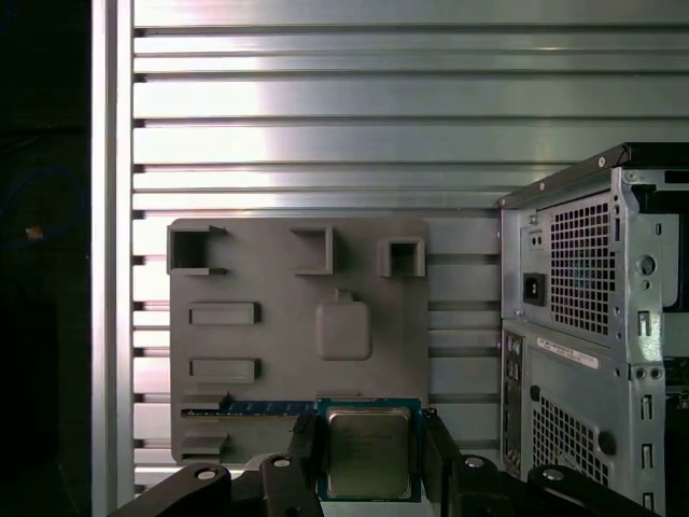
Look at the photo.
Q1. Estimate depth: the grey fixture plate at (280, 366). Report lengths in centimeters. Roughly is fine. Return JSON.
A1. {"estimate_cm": 36}

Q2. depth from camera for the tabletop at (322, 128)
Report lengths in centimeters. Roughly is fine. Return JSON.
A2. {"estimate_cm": 37}

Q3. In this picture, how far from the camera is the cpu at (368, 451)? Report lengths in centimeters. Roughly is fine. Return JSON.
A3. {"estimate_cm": 14}

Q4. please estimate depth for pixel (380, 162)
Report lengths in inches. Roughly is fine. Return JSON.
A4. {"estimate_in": 14}

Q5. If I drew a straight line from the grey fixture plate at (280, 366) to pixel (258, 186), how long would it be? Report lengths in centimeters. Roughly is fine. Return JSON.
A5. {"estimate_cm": 16}

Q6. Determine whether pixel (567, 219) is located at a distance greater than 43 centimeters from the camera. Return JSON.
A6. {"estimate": false}

